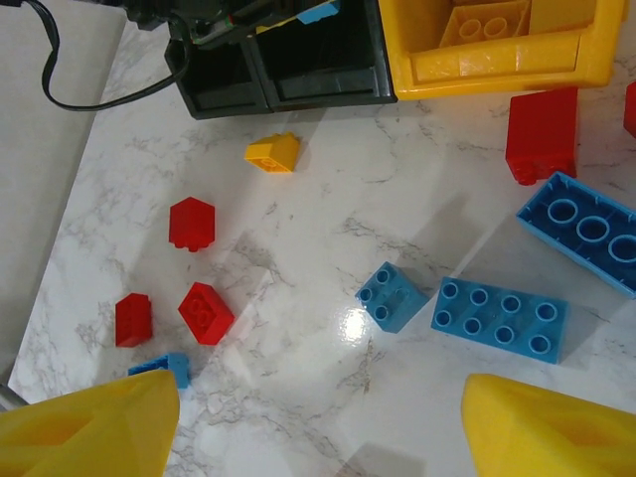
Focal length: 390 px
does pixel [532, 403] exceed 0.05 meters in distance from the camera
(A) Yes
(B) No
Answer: A
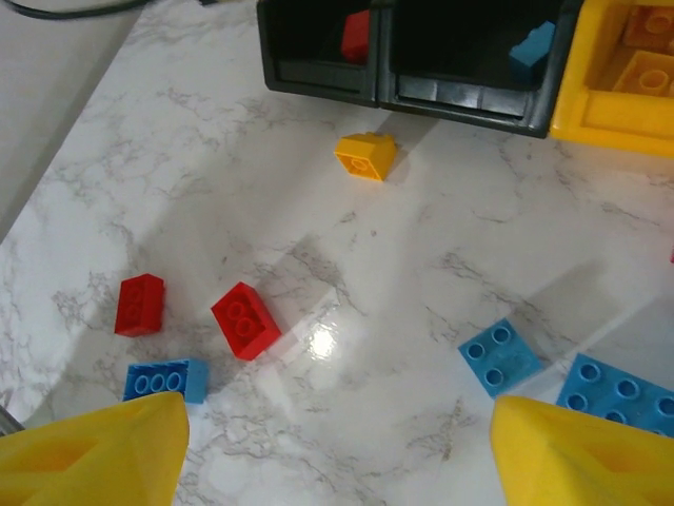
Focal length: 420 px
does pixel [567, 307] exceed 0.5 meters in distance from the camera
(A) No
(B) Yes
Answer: A
